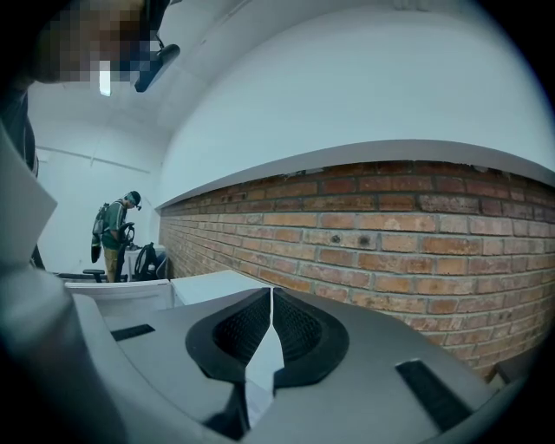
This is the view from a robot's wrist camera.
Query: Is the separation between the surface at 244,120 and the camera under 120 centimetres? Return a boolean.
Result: True
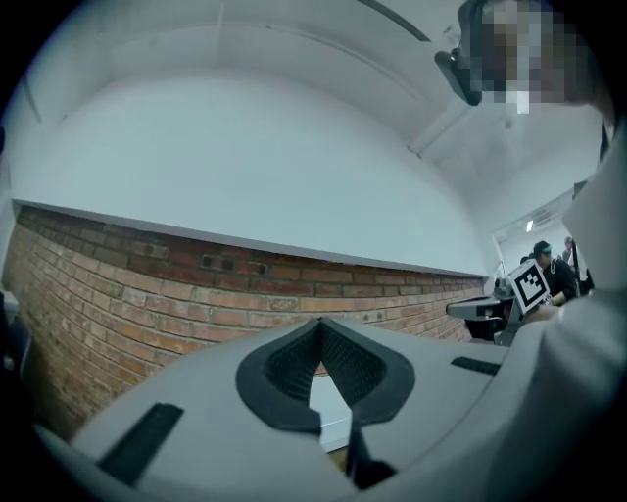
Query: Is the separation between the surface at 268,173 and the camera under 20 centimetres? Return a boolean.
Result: False
